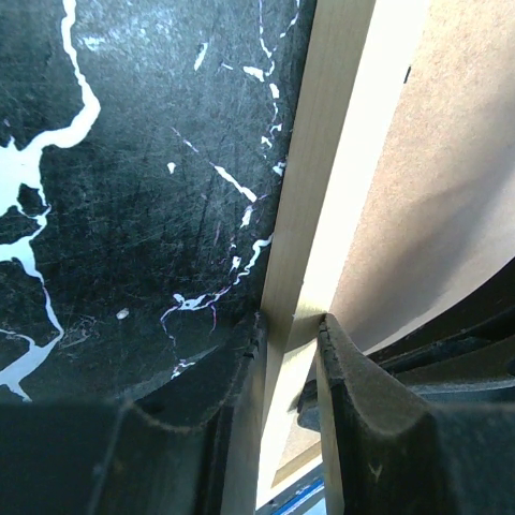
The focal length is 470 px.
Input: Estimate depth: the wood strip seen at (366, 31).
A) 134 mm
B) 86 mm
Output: B)
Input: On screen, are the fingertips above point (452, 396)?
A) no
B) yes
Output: B)
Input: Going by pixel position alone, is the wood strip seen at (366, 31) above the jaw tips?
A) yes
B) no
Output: A)
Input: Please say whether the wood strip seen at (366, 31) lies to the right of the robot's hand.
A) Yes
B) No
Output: A)
